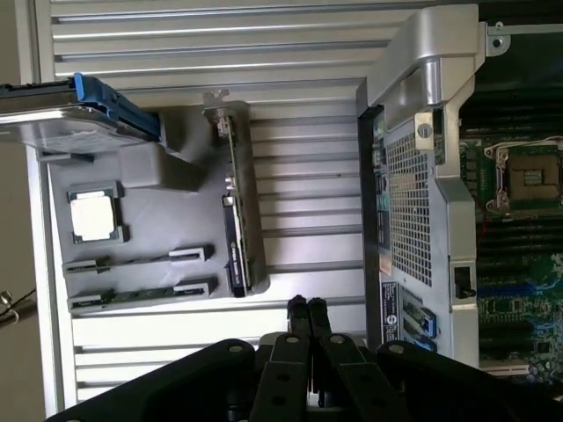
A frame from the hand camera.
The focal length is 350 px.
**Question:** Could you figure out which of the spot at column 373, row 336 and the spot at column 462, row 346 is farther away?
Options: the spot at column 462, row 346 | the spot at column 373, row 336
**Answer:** the spot at column 373, row 336

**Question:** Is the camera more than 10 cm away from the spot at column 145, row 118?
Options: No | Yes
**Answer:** Yes

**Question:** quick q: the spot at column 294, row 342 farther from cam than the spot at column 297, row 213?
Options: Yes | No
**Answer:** No

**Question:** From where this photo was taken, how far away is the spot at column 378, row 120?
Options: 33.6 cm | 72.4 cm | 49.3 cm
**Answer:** 33.6 cm

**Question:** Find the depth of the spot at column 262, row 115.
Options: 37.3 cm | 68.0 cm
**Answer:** 37.3 cm

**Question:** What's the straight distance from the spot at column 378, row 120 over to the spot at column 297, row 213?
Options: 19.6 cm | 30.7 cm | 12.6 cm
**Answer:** 12.6 cm

